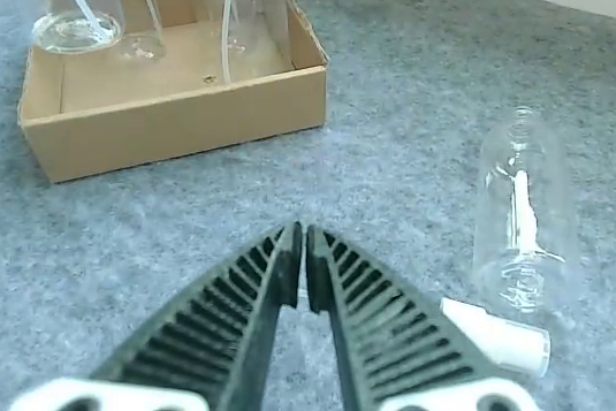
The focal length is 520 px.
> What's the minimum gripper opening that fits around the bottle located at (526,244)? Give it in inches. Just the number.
1.8
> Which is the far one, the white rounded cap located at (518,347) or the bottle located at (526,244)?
bottle
